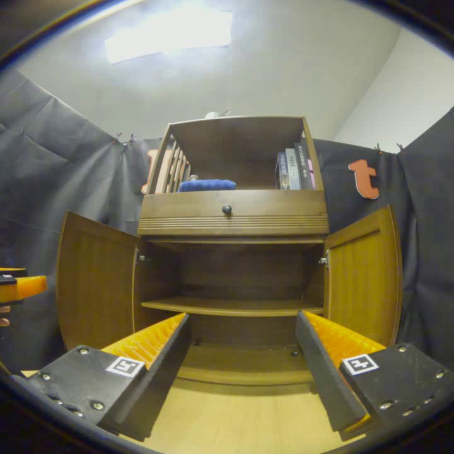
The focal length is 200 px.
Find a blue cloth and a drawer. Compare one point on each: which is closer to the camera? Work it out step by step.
Blue cloth: pixel (198, 185), depth ≈ 61.6 cm
Drawer: pixel (271, 212), depth ≈ 55.2 cm
Comparison: 55.2 < 61.6
Answer: drawer
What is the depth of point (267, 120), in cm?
73.3
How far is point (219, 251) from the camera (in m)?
0.911
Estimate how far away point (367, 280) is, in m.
0.317
